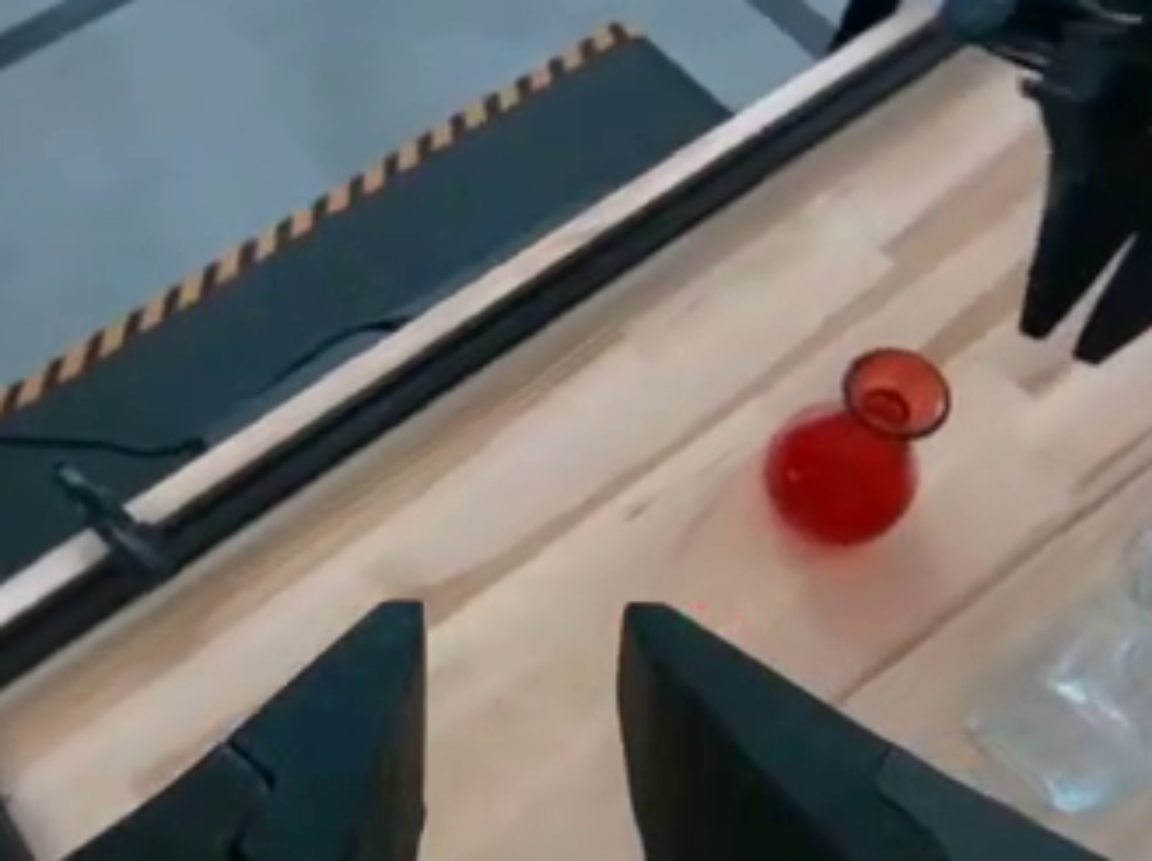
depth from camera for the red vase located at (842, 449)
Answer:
I'd estimate 49.0 centimetres.
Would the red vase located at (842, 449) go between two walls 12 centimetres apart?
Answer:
Yes.
